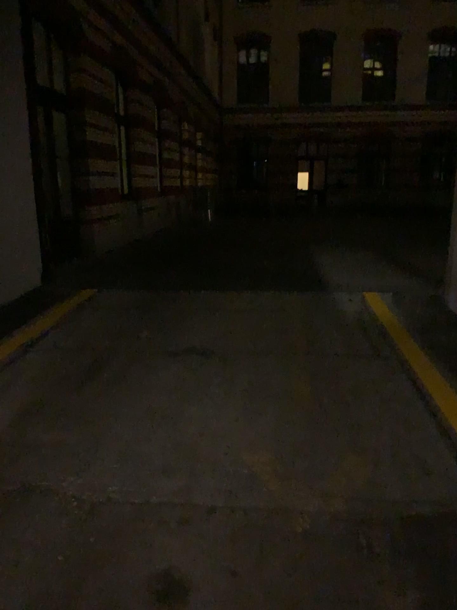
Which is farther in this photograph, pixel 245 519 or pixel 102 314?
pixel 102 314

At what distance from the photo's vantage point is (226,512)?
7.29ft

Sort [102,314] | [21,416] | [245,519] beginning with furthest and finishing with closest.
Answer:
[102,314], [21,416], [245,519]

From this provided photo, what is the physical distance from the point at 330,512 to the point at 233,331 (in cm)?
233

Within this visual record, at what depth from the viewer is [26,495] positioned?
7.70ft

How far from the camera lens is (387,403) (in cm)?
315

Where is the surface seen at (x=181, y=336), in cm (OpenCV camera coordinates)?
(-40, 32, 430)

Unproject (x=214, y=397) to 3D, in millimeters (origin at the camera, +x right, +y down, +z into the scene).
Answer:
(-86, 645, 3256)

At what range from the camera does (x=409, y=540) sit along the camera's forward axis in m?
2.04

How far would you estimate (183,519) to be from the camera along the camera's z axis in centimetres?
218

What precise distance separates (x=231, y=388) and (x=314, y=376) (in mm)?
610

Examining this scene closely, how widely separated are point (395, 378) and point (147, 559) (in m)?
2.15

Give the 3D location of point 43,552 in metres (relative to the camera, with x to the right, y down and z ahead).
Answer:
(-0.74, 1.02, 2.01)

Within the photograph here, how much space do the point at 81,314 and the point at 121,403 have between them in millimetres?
1887

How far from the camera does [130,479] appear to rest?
8.05 ft

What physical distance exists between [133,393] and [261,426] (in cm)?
93

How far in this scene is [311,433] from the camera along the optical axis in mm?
2824

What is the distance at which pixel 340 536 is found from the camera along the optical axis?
208 centimetres

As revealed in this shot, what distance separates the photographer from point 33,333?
14.3 ft

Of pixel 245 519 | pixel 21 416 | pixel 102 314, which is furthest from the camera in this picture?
pixel 102 314

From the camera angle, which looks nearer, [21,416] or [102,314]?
[21,416]

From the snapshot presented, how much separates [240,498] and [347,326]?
2.49m
